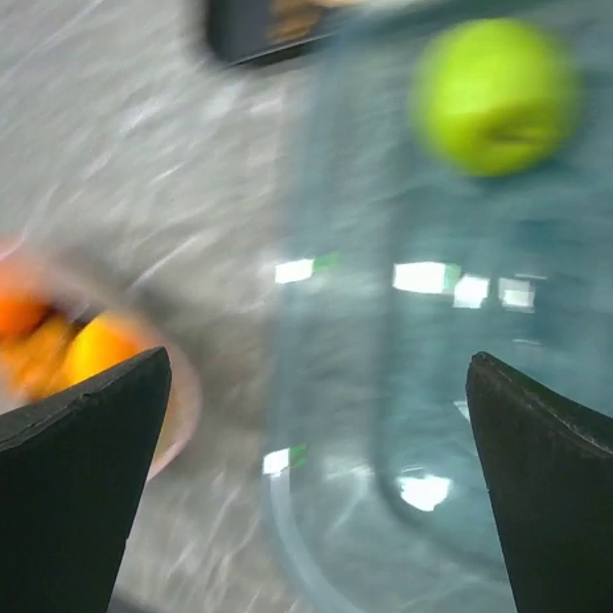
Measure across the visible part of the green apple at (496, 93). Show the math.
Physical size: about 8.0 cm
Endpoints: (496, 19), (496, 175)
Apparent size = 175 - 19 = 156 px
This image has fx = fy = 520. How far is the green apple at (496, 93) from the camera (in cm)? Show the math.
Distance = focal length * physical size / apparent size = 520 * 8.0 / 156 = 26.7 cm
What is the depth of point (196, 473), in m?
0.41
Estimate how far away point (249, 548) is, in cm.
38.0
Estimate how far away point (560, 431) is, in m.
0.09
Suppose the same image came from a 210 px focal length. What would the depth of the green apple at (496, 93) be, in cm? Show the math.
Distance = focal length * physical size / apparent size = 210 * 8.0 / 156 = 10.8 cm
